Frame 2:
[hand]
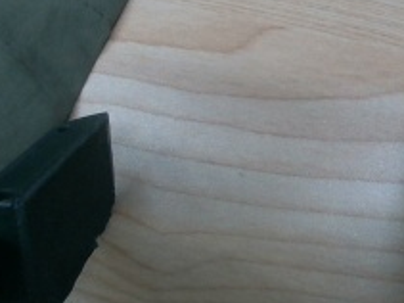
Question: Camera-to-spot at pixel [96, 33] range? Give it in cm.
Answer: 12.2

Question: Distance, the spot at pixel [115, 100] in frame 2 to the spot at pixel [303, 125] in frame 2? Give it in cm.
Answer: 5.2

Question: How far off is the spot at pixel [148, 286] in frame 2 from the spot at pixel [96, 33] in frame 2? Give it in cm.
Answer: 7.2

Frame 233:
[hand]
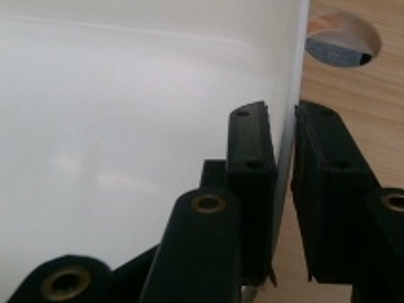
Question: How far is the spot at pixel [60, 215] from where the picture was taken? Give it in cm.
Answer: 19.3

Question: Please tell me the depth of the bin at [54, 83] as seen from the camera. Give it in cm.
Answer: 23.5

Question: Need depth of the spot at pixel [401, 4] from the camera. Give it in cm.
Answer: 25.8

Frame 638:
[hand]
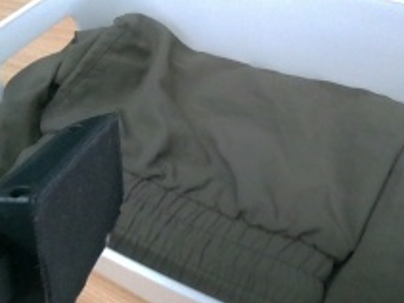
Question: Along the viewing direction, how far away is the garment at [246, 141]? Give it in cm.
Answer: 26.9

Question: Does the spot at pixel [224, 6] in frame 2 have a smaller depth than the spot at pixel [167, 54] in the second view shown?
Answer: Yes

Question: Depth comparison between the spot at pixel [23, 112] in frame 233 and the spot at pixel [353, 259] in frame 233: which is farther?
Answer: spot at pixel [23, 112] in frame 233

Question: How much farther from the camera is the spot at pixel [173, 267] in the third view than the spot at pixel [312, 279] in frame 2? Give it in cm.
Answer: 12.1

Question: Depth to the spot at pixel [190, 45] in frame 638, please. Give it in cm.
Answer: 33.9

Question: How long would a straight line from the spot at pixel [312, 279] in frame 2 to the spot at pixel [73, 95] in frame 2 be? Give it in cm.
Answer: 7.8

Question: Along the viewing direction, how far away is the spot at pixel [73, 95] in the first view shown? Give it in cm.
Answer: 11.6

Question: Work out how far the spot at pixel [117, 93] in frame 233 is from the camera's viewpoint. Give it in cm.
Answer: 22.9

